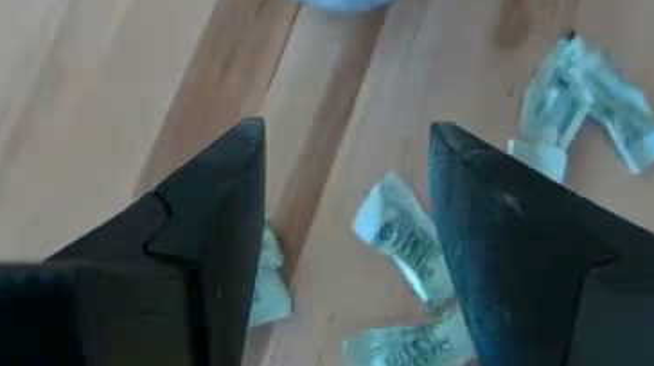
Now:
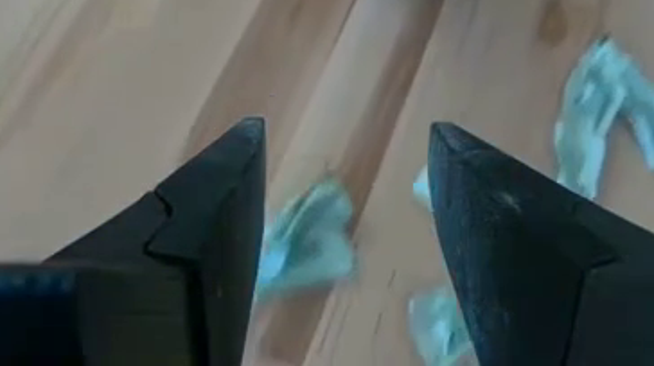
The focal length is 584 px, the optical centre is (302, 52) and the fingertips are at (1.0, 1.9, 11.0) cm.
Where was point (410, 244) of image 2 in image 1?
[350, 281]
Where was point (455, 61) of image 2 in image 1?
[399, 82]
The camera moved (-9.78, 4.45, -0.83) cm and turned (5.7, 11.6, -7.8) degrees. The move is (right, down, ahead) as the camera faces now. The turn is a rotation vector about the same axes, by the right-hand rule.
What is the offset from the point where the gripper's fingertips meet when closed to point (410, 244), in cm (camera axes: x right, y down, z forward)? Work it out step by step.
In image 1: (350, 281)
Lens distortion: small
With the camera's turn undone = (350, 281) rotated by (-5.7, -11.6, 7.8) degrees = (193, 350)
Disparity in x = 193 − 410 = -217 px
Pixels from centre = 193 − 302 = -109 px
Depth = (focal length × move right − pixels from centre × move ahead) ÷ disparity = (584 × (-9.78) − (-109) × (-0.83)) ÷ (-217) = (-5711.52 − 90.47) ÷ (-217) = -5801.99 ÷ (-217) = 26.7 cm
Right of the camera = (x − centre x) × depth ÷ focal length = (410 − 302) × 26.7 ÷ 584 = 4.9 cm
Down from the camera = (y − centre y) × depth ÷ focal length = (244 − 52) × 26.7 ÷ 584 = 8.8 cm
Offset = (right, down, depth) − fingertips = (4.9, 8.8, 26.7) − (1.0, 1.9, 11.0) = (3.9, 6.9, 15.7) cm
Between the fingers? no
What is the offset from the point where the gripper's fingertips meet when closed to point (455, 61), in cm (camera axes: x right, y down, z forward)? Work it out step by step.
In image 1: (399, 82)
Lens distortion: small
With the camera's turn undone = (399, 82) rotated by (-5.7, -11.6, 7.8) degrees = (272, 145)
Disparity in x = 272 − 455 = -183 px
Pixels from centre = 272 − 302 = -30 px
Depth = (focal length × move right − pixels from centre × move ahead) ÷ disparity = (584 × (-9.78) − (-30) × (-0.83)) ÷ (-183) = (-5711.52 − 24.9) ÷ (-183) = -5736.42 ÷ (-183) = 31.3 cm
Right of the camera = (x − centre x) × depth ÷ focal length = (455 − 302) × 31.3 ÷ 584 = 8.2 cm
Down from the camera = (y − centre y) × depth ÷ focal length = (61 − 52) × 31.3 ÷ 584 = 0.5 cm
Offset = (right, down, depth) − fingertips = (8.2, 0.5, 31.3) − (1.0, 1.9, 11.0) = (7.2, -1.4, 20.3) cm
Between the fingers? no
